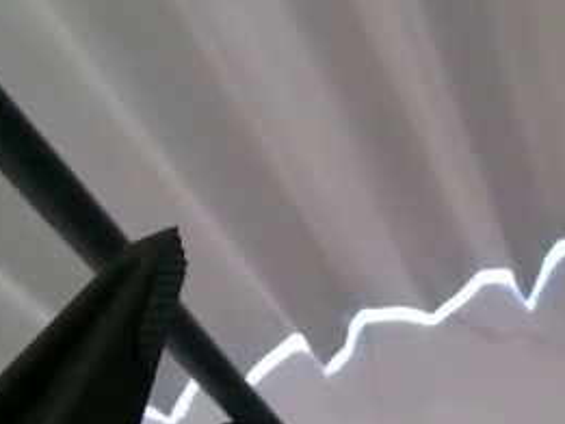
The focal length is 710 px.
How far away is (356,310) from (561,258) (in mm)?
375

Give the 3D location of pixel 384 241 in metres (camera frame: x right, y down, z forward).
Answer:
(0.166, 0.049, 1.127)

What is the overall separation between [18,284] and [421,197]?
62.8cm

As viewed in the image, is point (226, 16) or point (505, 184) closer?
point (226, 16)

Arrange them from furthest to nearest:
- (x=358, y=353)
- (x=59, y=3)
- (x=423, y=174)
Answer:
1. (x=358, y=353)
2. (x=423, y=174)
3. (x=59, y=3)

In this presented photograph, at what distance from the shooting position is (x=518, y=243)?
3.695 feet

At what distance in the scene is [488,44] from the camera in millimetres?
907

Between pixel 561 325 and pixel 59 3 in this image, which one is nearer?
pixel 59 3

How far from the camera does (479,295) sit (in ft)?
4.01

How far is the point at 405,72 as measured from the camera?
3.077 ft

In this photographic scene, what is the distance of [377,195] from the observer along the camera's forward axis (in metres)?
1.07

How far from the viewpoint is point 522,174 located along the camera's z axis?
1.04 metres

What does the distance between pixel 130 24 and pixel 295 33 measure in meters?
0.19

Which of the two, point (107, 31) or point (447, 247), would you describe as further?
point (447, 247)

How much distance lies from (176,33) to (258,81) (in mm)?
116

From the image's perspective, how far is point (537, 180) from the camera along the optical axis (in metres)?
1.05

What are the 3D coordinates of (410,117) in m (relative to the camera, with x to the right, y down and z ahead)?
(0.181, -0.131, 0.985)

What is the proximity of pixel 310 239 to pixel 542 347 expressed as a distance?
1.430 feet

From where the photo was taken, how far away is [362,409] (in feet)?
4.01

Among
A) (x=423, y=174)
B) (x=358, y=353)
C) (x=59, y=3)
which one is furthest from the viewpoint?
(x=358, y=353)

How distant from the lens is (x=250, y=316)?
4.012ft

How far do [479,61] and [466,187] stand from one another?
211 mm

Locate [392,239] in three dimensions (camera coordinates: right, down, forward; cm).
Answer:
(17.9, 4.5, 112.3)
